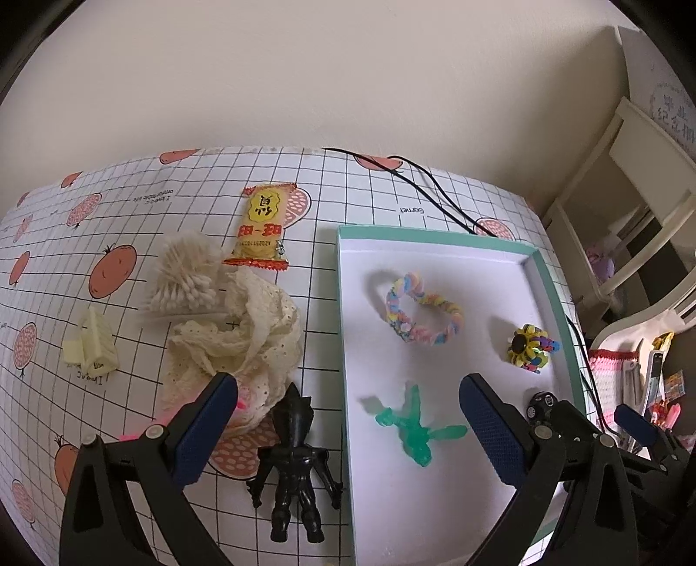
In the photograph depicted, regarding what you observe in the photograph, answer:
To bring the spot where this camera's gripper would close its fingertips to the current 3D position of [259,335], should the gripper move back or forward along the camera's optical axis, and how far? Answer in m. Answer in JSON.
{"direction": "forward", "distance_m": 0.020}

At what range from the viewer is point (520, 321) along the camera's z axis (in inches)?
9.04

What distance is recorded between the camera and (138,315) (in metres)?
0.184

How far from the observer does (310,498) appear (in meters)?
0.129

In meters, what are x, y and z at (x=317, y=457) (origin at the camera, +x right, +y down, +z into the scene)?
(-0.018, 0.096, 0.141)

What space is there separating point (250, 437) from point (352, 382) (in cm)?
8.3

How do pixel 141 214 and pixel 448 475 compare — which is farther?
pixel 141 214

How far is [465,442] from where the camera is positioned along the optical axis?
0.561 feet

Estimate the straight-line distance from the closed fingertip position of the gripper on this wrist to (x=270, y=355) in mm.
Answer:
51

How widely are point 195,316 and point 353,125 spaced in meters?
0.330

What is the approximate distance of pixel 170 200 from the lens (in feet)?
0.817

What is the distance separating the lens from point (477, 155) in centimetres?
35.0

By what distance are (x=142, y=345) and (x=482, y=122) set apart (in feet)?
1.620

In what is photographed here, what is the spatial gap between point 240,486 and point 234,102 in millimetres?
446

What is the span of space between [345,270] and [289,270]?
1.89 inches

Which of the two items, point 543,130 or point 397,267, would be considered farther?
point 543,130

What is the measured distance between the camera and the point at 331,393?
18.2cm

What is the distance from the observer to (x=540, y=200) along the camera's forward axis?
0.395 metres

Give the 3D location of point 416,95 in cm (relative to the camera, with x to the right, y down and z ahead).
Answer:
(9.4, -27.6, 28.0)

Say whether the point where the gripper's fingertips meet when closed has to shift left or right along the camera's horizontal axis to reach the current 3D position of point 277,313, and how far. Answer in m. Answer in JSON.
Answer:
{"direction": "left", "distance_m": 0.046}

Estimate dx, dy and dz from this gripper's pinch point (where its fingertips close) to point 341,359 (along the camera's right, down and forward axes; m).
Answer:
(-0.003, 0.006, 0.042)

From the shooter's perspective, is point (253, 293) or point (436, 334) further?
point (436, 334)

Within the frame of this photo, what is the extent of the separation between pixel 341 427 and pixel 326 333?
72mm

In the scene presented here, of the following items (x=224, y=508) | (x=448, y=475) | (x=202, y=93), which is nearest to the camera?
(x=224, y=508)

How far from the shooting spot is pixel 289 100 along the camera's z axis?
0.294m

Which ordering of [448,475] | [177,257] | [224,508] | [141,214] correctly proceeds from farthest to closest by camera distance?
1. [141,214]
2. [177,257]
3. [448,475]
4. [224,508]

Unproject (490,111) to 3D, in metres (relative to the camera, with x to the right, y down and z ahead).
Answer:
(0.209, -0.272, 0.277)
